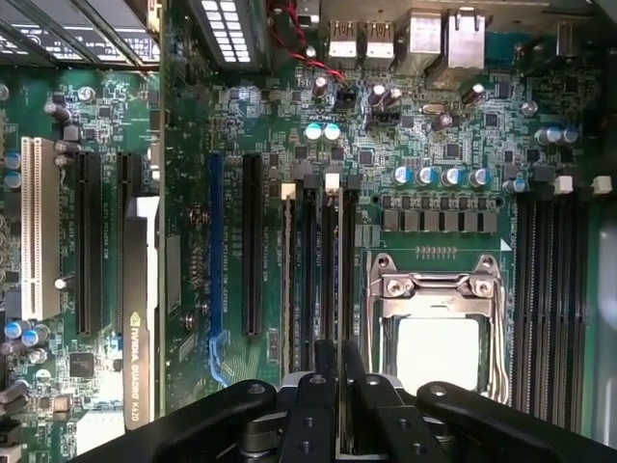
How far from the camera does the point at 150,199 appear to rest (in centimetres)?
12.8

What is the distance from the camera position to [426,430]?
0.264 ft

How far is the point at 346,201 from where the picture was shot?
7.34 inches

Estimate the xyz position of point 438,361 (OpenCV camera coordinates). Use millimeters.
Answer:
(67, 64, 194)

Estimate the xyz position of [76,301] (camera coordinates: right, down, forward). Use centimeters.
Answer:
(-11.3, 3.2, 18.4)

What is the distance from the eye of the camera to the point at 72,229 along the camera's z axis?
18.8 cm

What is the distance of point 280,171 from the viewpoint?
7.65 inches

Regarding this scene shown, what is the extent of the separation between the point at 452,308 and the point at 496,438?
4.53 inches

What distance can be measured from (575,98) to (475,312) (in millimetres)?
127

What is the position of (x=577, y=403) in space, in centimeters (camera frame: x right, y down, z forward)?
(14.6, 9.1, 20.3)

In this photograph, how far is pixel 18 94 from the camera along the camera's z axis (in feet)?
0.612

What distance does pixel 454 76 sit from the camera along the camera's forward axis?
17.9 centimetres

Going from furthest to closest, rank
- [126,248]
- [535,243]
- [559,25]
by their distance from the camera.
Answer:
[535,243] > [559,25] > [126,248]

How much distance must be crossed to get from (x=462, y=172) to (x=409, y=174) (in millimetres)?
32

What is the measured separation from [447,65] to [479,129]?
0.046 meters

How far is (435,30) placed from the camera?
0.550 ft

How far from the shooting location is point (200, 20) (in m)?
0.142

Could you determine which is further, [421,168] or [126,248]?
[421,168]

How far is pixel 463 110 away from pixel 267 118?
0.102 meters

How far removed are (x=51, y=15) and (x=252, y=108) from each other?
87 mm

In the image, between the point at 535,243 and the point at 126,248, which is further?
the point at 535,243

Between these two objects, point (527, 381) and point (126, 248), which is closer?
point (126, 248)

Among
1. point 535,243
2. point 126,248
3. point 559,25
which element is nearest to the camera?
point 126,248
